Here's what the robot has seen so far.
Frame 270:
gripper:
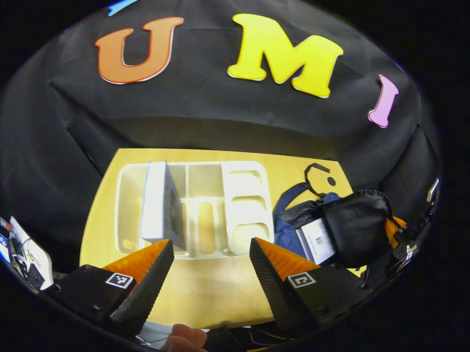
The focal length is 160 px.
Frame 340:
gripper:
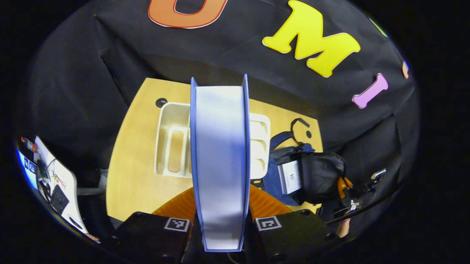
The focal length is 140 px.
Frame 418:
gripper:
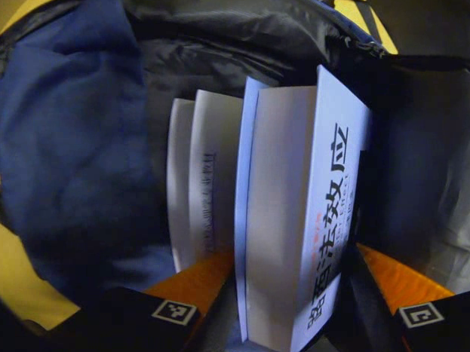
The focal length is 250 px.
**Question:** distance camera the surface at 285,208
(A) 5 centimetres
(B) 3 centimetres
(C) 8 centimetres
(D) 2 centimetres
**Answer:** (C)

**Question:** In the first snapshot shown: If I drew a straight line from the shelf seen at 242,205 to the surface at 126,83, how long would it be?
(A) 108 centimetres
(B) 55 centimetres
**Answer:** (B)

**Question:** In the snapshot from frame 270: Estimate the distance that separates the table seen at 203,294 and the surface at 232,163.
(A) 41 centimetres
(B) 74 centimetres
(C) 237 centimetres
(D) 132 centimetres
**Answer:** (A)

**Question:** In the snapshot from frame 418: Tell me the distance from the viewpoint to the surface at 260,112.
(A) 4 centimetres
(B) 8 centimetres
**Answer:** (B)

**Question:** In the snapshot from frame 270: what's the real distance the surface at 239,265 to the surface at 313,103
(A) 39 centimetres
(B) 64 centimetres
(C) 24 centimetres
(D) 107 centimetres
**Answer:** (B)

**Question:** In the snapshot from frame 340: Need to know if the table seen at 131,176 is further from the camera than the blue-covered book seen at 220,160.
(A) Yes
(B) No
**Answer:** (A)

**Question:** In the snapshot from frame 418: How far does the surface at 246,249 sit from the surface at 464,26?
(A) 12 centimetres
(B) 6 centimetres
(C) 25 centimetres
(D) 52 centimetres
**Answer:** (D)

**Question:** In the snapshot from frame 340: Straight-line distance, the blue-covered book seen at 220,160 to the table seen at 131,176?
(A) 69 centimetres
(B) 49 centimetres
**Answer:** (B)

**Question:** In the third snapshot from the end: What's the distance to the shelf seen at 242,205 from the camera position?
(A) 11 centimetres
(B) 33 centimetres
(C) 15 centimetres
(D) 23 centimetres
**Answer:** (B)

